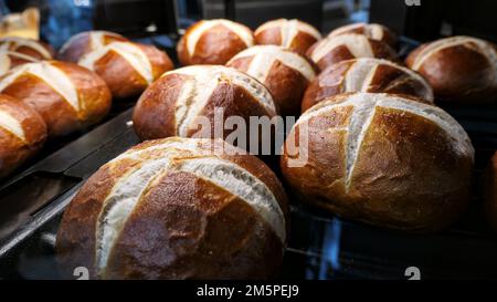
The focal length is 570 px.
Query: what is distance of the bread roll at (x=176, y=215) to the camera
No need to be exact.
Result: It's roughly 25 centimeters from the lens.
